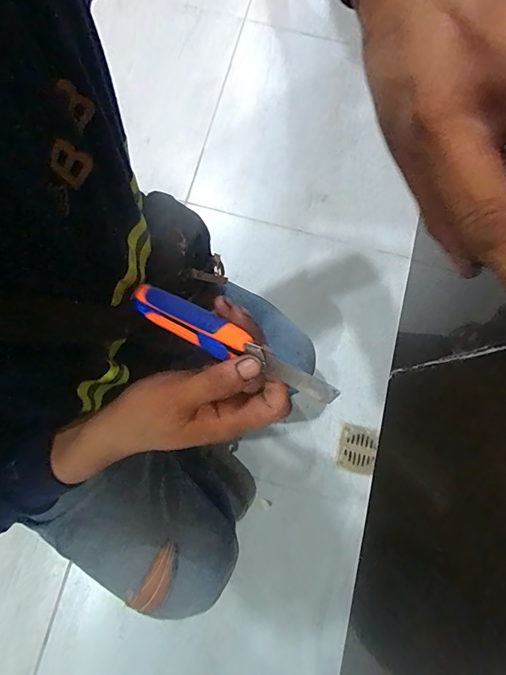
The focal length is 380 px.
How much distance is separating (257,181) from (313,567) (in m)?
0.970

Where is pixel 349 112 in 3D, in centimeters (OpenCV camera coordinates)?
(27.9, -64.7, 108.6)

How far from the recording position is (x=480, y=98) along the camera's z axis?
0.119 meters

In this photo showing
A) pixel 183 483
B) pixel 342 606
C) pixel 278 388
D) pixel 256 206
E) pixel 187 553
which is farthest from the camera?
pixel 256 206

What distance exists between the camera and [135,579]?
34.3 cm

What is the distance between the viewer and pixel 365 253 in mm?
961

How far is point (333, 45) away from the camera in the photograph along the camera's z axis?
3.604 feet

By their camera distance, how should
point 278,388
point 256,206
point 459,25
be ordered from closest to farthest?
1. point 459,25
2. point 278,388
3. point 256,206

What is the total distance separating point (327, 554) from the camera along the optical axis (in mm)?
861

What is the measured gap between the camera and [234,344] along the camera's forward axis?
0.257 meters

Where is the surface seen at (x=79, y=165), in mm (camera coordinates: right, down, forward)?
(-121, -120, 263)

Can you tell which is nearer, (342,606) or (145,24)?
(342,606)

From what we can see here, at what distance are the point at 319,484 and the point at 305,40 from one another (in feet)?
3.995

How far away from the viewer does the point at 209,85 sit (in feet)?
3.569

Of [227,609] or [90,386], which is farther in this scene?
[227,609]

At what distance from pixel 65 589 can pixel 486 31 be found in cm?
106.3

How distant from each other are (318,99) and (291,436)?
94.7 centimetres

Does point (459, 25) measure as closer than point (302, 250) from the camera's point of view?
Yes

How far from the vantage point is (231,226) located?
37.93 inches

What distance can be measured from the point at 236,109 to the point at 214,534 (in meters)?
1.100

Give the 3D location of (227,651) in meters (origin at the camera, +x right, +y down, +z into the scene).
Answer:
(-0.052, 0.648, 0.779)

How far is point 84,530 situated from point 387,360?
73.4 centimetres

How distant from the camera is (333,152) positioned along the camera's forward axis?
3.481ft
